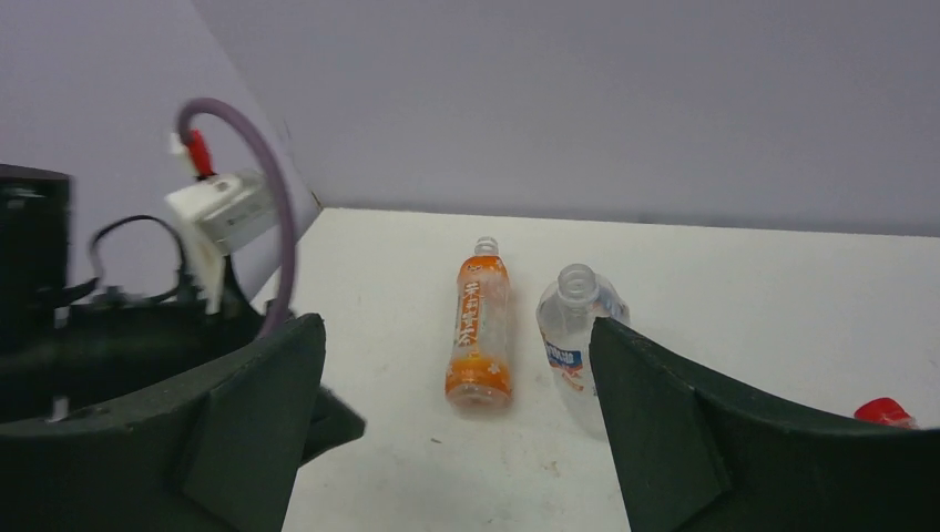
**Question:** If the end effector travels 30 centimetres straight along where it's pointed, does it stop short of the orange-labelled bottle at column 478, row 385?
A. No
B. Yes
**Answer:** A

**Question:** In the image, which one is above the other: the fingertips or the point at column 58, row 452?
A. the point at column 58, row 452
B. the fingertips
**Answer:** B

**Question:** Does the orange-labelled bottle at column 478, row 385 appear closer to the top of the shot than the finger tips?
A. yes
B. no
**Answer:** B

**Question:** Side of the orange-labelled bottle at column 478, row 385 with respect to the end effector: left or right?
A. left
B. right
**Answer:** B

